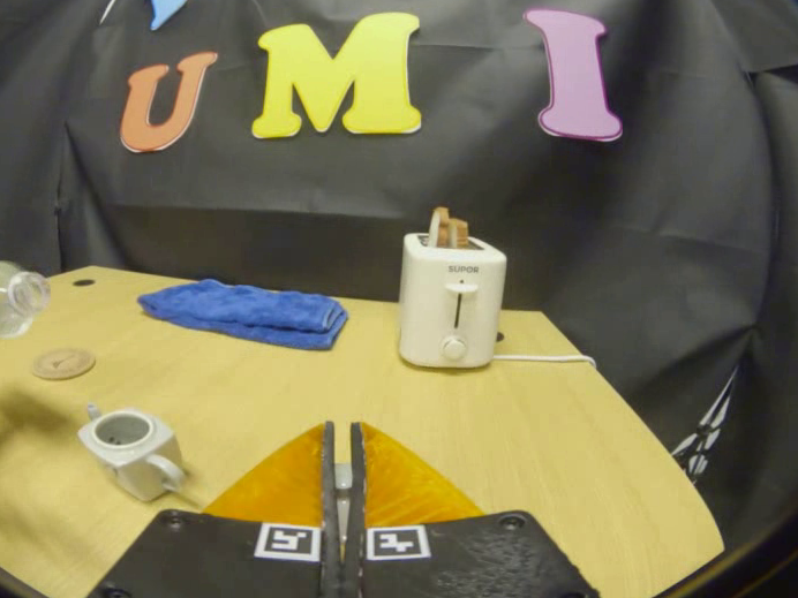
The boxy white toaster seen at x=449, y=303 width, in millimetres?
123 millimetres

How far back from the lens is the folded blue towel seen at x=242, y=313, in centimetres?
54.9 centimetres

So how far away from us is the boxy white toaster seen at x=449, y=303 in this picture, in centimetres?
40.8 centimetres

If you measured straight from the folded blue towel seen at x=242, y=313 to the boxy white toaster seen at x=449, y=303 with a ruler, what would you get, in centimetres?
31.7 centimetres

